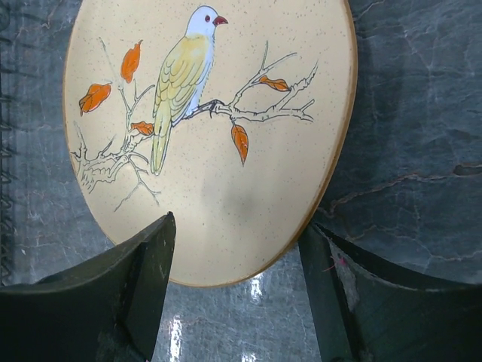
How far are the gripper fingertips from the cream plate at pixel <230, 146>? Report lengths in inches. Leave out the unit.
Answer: 1.7
